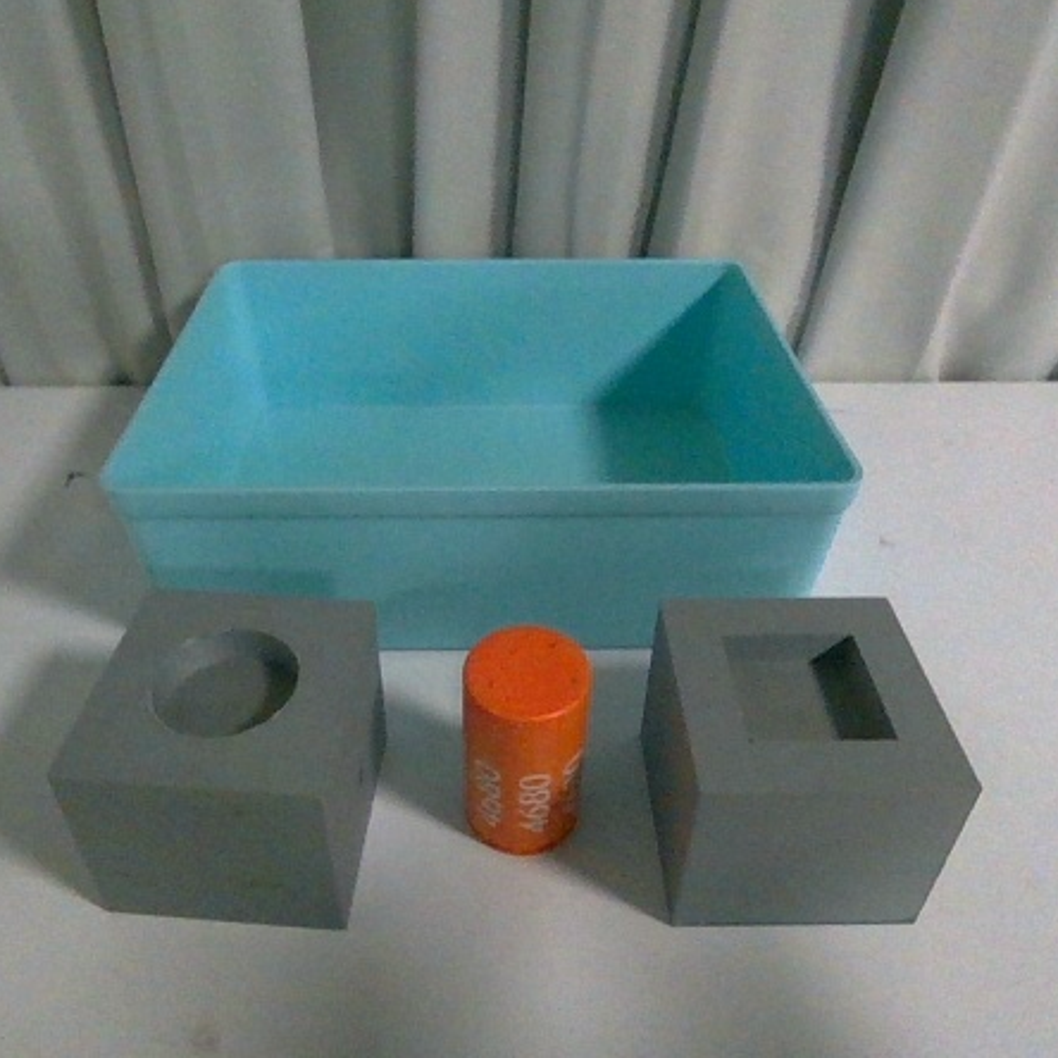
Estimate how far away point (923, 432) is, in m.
0.63
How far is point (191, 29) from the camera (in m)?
0.49
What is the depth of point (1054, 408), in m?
0.66
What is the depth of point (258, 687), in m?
0.34
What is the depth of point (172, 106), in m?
0.49
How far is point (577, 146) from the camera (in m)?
0.55
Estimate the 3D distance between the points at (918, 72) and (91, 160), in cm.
46.2
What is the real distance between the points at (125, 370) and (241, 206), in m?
0.15
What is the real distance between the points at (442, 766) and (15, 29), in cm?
44.0
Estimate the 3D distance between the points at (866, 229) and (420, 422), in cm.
29.3
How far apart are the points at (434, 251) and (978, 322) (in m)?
0.39
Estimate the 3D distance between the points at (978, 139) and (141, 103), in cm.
47.1
